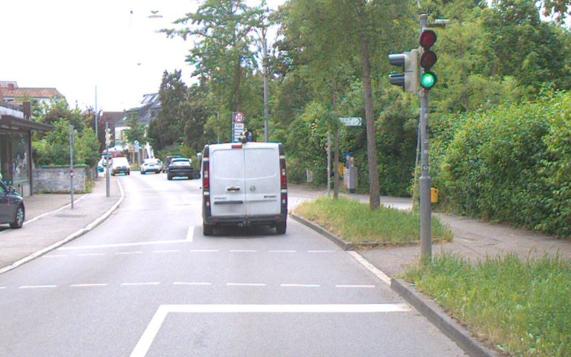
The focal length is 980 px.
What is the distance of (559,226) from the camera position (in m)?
18.6

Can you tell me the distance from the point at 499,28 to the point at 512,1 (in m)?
1.34

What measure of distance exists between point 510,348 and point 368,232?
10.0 metres

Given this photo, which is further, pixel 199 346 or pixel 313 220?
pixel 313 220

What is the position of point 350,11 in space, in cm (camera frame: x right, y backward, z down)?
(137, -2050, -334)

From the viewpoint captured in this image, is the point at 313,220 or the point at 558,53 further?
the point at 558,53

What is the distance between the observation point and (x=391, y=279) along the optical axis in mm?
12684

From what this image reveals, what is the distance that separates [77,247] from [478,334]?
12953 millimetres

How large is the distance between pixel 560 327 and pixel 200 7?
4923 cm

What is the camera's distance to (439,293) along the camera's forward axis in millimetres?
10238

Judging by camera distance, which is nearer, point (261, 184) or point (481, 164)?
point (261, 184)

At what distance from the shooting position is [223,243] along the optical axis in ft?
61.9

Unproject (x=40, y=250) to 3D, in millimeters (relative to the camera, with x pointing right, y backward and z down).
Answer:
(-4670, -18647, 1322)

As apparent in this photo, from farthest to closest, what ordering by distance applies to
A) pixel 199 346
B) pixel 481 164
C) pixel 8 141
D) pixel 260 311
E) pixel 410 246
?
pixel 8 141 > pixel 481 164 > pixel 410 246 > pixel 260 311 > pixel 199 346

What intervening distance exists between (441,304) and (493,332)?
1885 millimetres

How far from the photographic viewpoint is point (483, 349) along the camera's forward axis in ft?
25.6

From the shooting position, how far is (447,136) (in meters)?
30.7

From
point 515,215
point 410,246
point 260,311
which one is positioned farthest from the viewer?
point 515,215

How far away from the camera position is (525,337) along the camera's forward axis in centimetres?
740

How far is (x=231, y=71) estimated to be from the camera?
56.0m

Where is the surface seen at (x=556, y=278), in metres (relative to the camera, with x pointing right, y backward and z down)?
(2.70, -9.68, 0.95)

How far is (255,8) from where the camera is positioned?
5636 cm

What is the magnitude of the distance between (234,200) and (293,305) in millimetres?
9837
